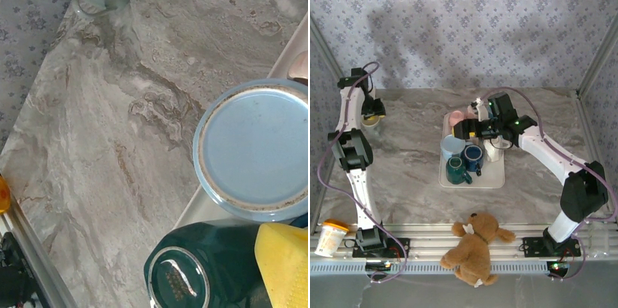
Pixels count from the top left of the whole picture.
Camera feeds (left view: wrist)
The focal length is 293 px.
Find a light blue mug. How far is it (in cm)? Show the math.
Pixel: (267, 147)
Edges: (240, 84), (299, 215)
Size in the image = sqrt((299 - 240)^2 + (215 - 84)^2) = 144 px
Physical size: about 9.9 cm
Distance from the camera = focal length * physical size / size in the image = 293 * 9.9 / 144 = 20.1 cm
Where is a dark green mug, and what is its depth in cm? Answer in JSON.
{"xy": [196, 270], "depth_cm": 18.5}
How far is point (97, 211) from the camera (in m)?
0.417
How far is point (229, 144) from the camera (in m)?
0.219
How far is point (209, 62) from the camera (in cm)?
34.8
